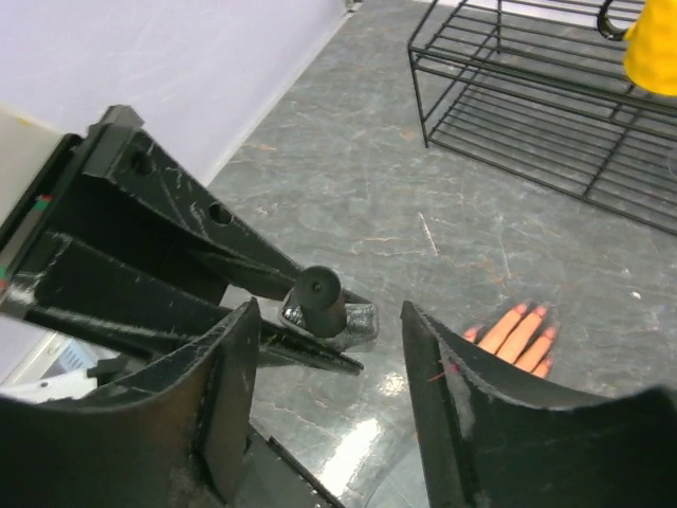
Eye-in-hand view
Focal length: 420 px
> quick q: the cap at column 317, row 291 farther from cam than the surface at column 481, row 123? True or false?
False
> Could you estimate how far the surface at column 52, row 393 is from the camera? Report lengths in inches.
14.9 inches from the camera.
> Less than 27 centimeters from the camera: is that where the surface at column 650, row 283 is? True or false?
False
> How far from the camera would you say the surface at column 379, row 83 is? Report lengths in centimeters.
Maybe 67.7 centimeters.
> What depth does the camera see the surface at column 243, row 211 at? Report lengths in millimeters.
About 647 millimeters.
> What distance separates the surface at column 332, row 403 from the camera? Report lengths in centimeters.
Approximately 47.5 centimeters.
